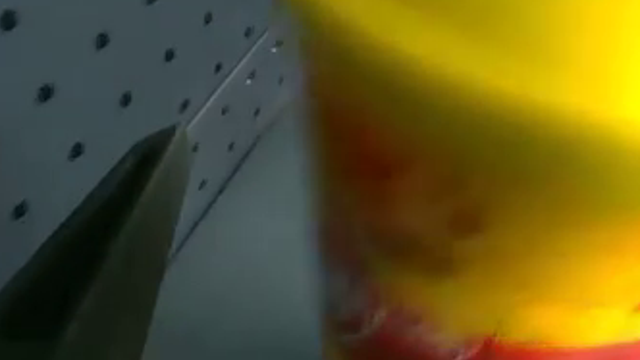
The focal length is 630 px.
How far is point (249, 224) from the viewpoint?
0.296 metres

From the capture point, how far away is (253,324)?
26.3 centimetres

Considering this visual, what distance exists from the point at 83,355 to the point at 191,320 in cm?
18.5

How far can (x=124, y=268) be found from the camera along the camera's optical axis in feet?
0.322

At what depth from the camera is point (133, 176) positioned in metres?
0.109

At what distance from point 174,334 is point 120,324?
173mm

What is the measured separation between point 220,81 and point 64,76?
0.089 meters

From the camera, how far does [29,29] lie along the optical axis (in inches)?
6.95

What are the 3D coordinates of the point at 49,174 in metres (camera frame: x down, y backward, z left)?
(-0.002, -0.201, 0.081)

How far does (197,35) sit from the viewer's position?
0.808 ft

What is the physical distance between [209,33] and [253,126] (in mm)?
76

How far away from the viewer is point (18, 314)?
3.36 inches

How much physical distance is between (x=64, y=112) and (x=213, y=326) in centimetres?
10.8

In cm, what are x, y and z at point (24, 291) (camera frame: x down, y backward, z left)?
(1.5, -8.8, 3.9)

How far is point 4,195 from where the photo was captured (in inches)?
7.40

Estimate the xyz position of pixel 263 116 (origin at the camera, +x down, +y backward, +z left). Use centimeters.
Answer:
(-3.2, -32.9, 2.8)

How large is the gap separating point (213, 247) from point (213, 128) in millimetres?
53

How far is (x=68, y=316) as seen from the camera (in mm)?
84
